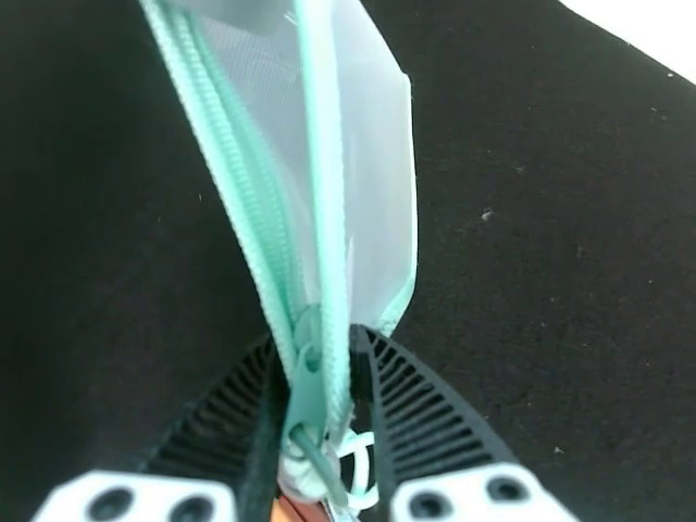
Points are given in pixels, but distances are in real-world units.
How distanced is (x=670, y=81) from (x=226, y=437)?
1.308 feet

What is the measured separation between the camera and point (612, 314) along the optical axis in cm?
29.3

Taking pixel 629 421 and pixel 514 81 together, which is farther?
pixel 514 81

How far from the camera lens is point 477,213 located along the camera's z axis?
0.320 metres

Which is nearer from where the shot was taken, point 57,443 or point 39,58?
point 57,443

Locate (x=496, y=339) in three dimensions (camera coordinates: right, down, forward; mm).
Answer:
(88, 50, 285)

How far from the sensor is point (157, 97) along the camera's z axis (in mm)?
346

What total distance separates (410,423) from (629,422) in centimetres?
23.1

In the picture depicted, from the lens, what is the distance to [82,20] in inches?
14.86

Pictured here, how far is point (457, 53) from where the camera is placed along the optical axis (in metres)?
0.371

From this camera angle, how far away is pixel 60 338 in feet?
0.913

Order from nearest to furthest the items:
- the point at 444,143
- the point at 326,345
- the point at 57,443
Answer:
1. the point at 326,345
2. the point at 57,443
3. the point at 444,143

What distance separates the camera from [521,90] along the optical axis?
359 millimetres

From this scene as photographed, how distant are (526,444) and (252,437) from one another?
0.698ft

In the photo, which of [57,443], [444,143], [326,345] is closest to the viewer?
[326,345]

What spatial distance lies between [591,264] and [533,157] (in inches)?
3.24

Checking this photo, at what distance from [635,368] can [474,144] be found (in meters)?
0.170

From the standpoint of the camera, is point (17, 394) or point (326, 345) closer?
point (326, 345)

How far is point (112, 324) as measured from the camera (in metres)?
0.282

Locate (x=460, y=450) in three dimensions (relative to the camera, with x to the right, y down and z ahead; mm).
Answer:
(21, 35, 87)

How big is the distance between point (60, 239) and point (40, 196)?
37 mm

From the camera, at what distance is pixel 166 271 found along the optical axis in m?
0.297

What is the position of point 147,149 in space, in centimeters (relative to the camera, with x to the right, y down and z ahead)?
(-13.0, -6.9, 33.0)
